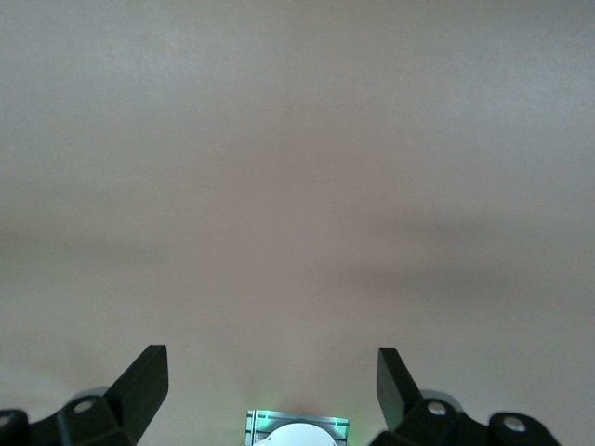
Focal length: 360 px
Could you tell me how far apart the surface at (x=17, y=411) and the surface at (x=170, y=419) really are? approx. 0.68 metres
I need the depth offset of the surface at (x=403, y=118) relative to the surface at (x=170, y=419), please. approx. -0.16 metres
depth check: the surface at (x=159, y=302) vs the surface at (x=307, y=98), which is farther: the surface at (x=159, y=302)
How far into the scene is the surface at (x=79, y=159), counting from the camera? approx. 0.55 metres
